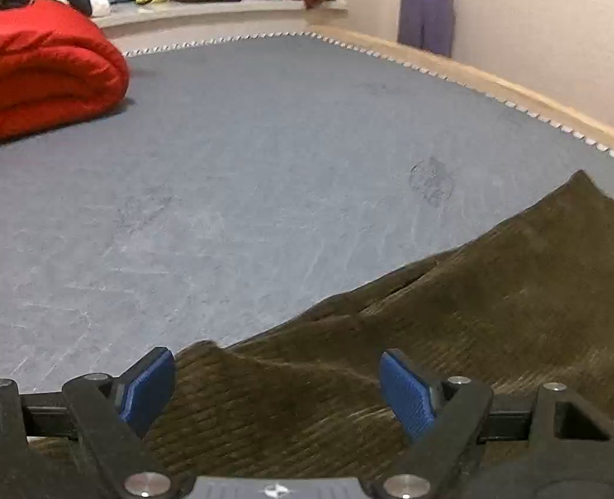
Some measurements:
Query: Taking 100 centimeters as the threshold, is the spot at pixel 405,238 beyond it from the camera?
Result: No
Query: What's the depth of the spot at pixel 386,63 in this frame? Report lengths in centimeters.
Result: 123.0 centimeters
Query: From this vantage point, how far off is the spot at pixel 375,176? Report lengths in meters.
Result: 0.609 meters
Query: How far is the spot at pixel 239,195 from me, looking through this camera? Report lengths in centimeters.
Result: 54.8 centimeters
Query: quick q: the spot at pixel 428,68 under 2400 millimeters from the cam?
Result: Yes
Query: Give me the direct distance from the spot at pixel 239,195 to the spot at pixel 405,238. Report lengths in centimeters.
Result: 21.2 centimeters
